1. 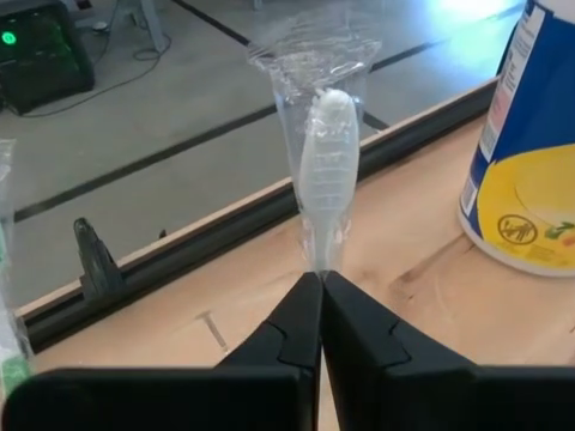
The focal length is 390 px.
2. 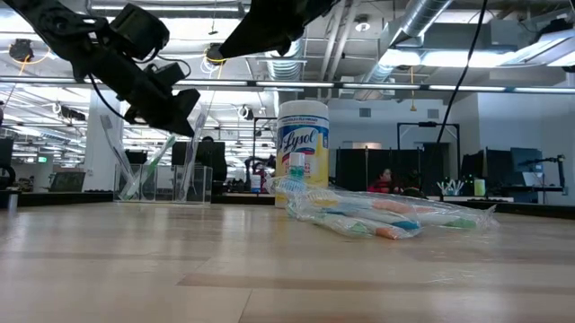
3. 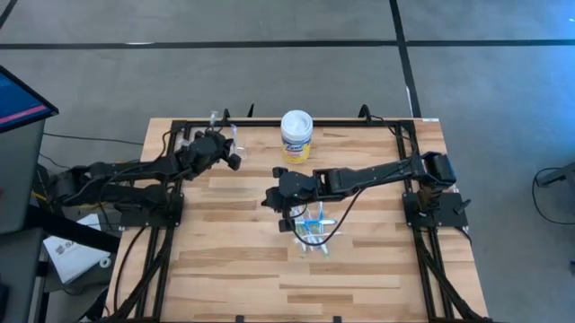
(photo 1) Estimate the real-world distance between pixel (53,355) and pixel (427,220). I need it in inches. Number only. 11.3
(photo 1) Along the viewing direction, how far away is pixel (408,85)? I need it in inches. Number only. 87.1
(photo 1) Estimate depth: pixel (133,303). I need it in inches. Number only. 10.9
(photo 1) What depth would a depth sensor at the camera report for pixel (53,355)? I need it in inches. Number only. 9.9
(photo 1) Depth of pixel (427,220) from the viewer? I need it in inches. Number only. 12.2
